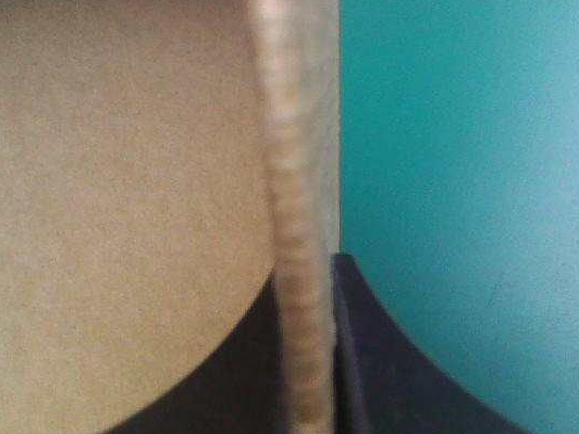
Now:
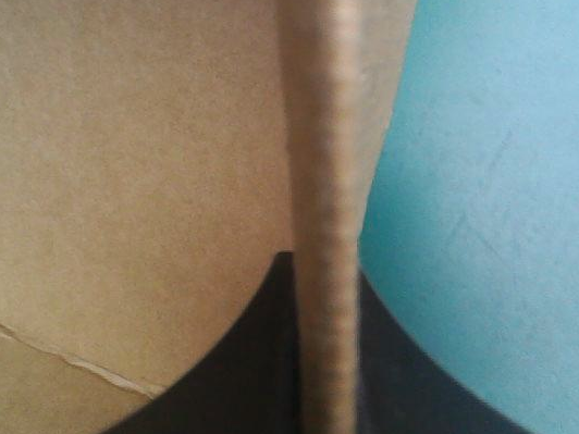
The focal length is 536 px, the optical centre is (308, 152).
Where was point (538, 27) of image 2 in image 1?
[517, 193]
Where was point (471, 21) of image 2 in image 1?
[464, 190]
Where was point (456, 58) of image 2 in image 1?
[454, 220]
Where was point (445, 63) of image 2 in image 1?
[445, 225]
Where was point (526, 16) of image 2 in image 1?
[507, 185]
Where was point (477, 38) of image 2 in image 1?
[469, 204]
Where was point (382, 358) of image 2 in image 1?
on the gripper
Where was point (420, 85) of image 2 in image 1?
[427, 244]
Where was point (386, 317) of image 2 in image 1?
on the gripper
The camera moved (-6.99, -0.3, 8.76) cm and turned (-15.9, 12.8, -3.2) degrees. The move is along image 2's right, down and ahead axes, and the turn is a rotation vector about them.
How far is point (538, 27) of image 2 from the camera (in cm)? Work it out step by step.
Match in image 1: (517, 193)
Lens distortion: small
Without the rotation = (517, 193) rotated by (15.9, -12.8, 3.2) degrees = (391, 52)
Parallax in x = 391 - 538 = -147 px
Pixels from centre = 391 - 308 = 83 px
Depth = (focal length * move right - pixels from centre * move ahead) / parallax = (536 * (-6.99) - 83 * 8.76) / (-147) = (-3746.64 - 727.08) / (-147) = -4473.72 / (-147) = 30.4 cm
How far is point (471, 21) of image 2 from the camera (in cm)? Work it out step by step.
Match in image 1: (464, 190)
Lens distortion: small
Without the rotation = (464, 190) rotated by (15.9, -12.8, 3.2) degrees = (343, 46)
Parallax in x = 343 - 471 = -128 px
Pixels from centre = 343 - 308 = 35 px
Depth = (focal length * move right - pixels from centre * move ahead) / parallax = (536 * (-6.99) - 35 * 8.76) / (-128) = (-3746.64 - 306.6) / (-128) = -4053.24 / (-128) = 31.7 cm
